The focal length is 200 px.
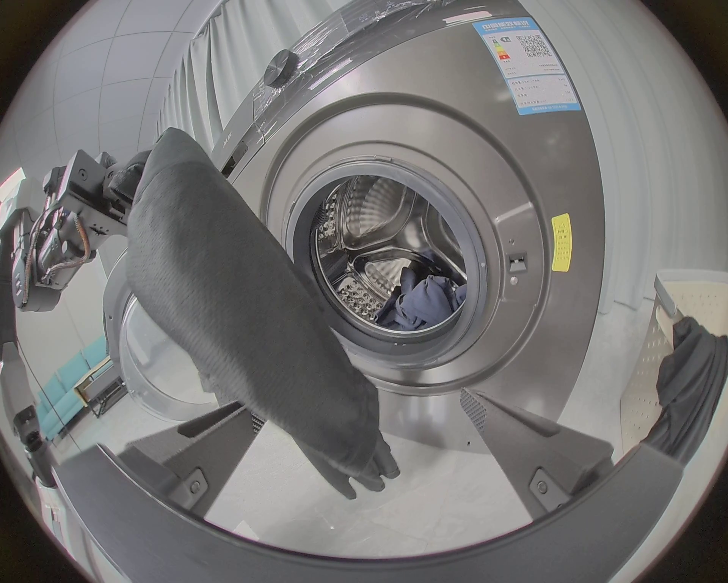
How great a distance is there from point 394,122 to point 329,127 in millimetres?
87

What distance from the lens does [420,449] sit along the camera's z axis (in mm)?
414

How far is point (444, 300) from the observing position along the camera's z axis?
0.392 meters

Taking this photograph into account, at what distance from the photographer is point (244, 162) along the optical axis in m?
0.282

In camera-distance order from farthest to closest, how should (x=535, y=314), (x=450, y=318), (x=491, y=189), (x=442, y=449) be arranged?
(x=442, y=449), (x=450, y=318), (x=535, y=314), (x=491, y=189)

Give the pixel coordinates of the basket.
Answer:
[693,304]

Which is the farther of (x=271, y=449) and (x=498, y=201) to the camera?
(x=271, y=449)

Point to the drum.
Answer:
(379, 250)

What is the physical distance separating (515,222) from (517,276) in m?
0.057

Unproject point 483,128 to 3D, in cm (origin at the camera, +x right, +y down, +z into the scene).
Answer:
(10.8, -14.8, 13.0)

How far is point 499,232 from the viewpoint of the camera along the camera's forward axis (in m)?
0.172

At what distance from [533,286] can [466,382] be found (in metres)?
0.176

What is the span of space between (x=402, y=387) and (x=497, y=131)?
39.8cm

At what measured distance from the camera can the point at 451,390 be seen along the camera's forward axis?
11.26 inches

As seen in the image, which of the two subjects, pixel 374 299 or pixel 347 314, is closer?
pixel 347 314

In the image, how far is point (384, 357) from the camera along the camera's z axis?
339mm

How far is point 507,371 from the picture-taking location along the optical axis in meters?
0.224

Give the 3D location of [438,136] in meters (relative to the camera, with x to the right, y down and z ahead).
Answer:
(0.073, -0.153, 0.157)

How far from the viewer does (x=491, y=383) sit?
244 mm
